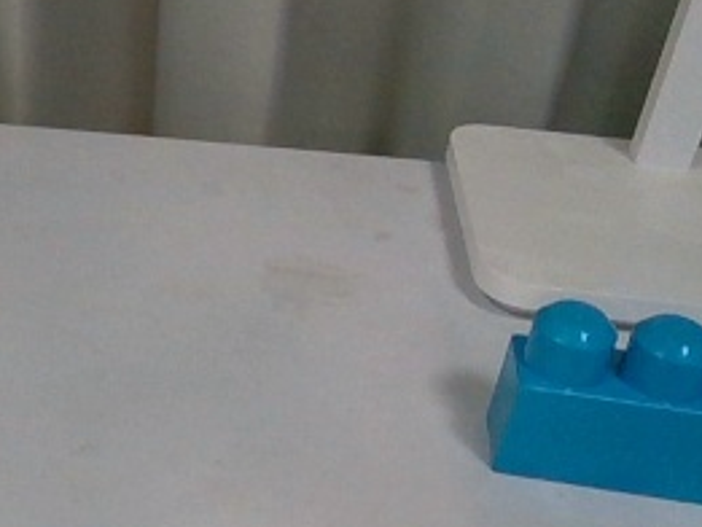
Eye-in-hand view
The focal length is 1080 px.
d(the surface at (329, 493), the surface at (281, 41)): 12.9 inches
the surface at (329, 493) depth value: 14.1 inches
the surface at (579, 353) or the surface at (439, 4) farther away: the surface at (439, 4)
